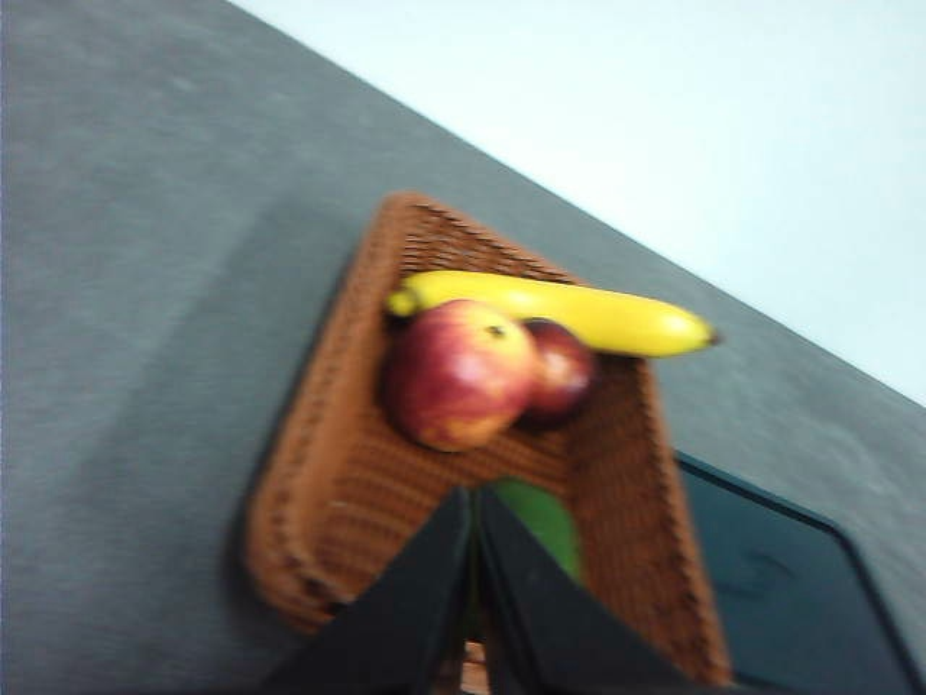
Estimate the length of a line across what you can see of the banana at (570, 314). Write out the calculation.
Actual size: about 19.2 cm
Opposite edges: (399, 286), (717, 339)
Size in pixels = sqrt((717 - 399)^2 + (339 - 286)^2) = 322 px
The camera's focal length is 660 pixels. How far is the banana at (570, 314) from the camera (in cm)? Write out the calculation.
Depth = focal length * actual size / size in pixels = 660 * 19.2 / 322 = 39.4 cm
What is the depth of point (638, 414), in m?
0.382
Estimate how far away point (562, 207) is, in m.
0.723
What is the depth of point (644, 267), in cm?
72.9
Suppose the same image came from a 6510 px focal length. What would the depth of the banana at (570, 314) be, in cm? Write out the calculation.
Depth = focal length * actual size / size in pixels = 6510 * 19.2 / 322 = 388.2 cm
